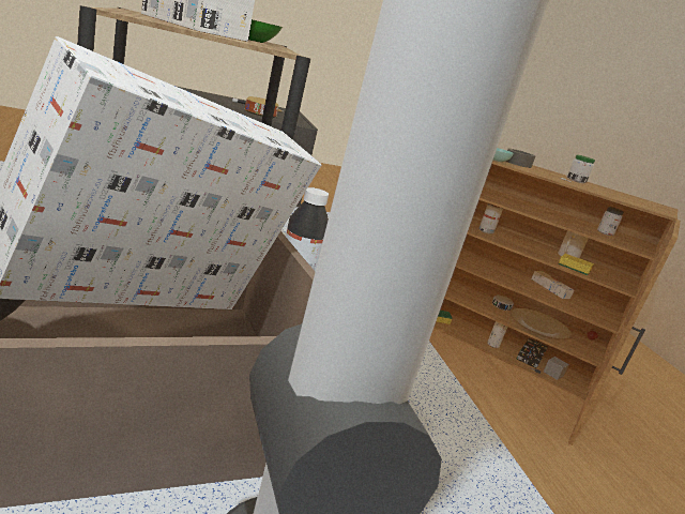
- point-to-point distance the box near (x=134, y=192)–pixel (x=542, y=224): 2.30 meters.
- point-to-point distance pixel (x=242, y=381)–pixel (x=501, y=322): 2.10 meters.
- point-to-point distance pixel (x=440, y=322)–pixel (x=265, y=388): 2.32 meters.
- point-to-point distance pixel (x=558, y=217)–pixel (x=279, y=301): 1.97 meters.
